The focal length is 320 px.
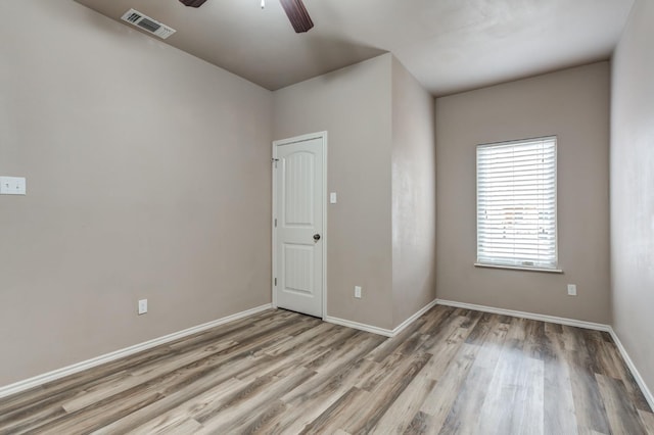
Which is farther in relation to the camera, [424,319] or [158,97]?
[424,319]

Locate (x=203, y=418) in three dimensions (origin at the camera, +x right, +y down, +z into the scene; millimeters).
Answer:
(-715, 1165, 1868)

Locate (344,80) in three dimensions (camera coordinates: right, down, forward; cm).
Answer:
(19, -149, 349)

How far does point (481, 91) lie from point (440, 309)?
278 centimetres

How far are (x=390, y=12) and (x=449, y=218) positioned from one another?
8.63 ft

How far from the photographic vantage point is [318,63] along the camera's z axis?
339 cm

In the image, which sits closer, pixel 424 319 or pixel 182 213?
pixel 182 213

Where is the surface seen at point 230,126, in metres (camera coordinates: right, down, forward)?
(-1.07, -1.02, 3.58)

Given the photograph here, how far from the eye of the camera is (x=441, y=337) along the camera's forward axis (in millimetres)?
3131

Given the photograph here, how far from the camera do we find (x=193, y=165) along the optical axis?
10.5 feet

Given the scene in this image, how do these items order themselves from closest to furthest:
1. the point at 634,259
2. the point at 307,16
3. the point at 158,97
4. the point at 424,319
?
the point at 307,16
the point at 634,259
the point at 158,97
the point at 424,319

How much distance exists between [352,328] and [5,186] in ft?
9.91

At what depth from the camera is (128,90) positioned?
273 cm

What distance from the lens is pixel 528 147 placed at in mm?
3727

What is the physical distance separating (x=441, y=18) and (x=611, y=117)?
2.09 m

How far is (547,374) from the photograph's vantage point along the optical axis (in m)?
2.40

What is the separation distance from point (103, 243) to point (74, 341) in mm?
746

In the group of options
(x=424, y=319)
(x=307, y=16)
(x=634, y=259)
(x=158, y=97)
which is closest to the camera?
(x=307, y=16)

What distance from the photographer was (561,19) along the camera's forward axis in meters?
2.61

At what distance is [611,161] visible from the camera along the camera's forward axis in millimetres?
3195

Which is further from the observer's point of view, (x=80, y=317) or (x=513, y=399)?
(x=80, y=317)

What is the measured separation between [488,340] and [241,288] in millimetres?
2617

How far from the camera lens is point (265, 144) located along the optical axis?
401 cm
